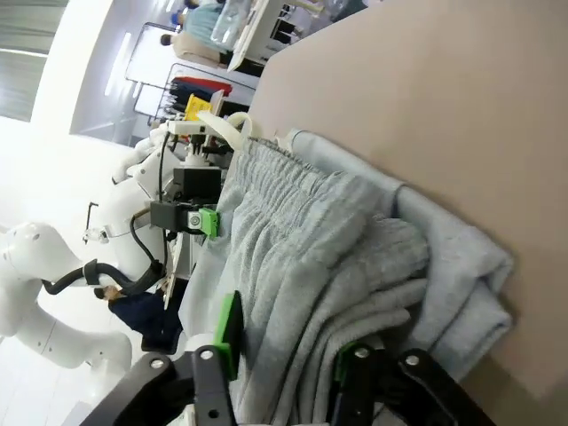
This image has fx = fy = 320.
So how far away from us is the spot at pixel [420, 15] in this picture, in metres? 0.192 metres.
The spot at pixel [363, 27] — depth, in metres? 0.279 metres.
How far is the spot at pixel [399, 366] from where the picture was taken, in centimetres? 9.0 centimetres.
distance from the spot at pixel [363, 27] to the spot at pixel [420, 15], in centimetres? 9.8 centimetres.
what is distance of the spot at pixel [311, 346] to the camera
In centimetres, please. 10.9 centimetres.
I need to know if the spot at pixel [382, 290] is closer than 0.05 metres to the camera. No.
